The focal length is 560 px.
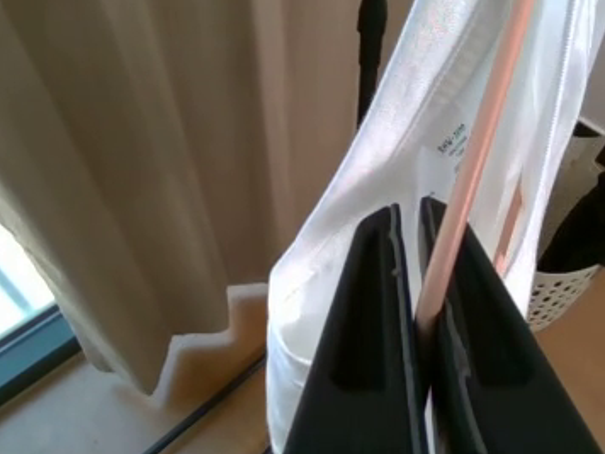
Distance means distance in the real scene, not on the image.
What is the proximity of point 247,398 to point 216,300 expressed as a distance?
9.02 inches

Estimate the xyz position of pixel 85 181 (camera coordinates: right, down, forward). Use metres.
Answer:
(-0.295, -0.063, 0.803)

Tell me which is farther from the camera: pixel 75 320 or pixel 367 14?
pixel 75 320

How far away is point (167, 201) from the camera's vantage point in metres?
0.895

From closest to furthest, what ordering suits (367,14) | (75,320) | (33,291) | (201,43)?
(367,14), (201,43), (75,320), (33,291)

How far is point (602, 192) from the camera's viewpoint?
1099 millimetres

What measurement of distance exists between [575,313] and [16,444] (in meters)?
1.270

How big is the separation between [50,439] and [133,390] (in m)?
0.177

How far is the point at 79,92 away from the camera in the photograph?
709mm

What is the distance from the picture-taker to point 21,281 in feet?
3.885

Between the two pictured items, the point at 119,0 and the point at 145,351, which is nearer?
the point at 119,0

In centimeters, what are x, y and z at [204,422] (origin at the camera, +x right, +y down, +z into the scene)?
(-19.8, 40.4, 115.6)

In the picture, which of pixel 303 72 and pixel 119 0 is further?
pixel 303 72

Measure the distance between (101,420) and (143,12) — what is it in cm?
85.2

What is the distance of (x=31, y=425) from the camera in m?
1.185

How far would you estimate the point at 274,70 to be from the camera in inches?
32.21

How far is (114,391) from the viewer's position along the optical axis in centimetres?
121.8

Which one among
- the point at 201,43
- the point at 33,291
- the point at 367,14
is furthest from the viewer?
the point at 33,291

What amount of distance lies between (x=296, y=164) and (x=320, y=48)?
9.28 inches

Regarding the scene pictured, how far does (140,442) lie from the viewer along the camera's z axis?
3.739 feet

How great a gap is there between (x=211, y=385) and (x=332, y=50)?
0.741 metres

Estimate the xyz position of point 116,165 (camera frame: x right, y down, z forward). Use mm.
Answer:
(-258, -85, 815)

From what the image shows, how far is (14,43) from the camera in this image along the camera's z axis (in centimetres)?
63.2
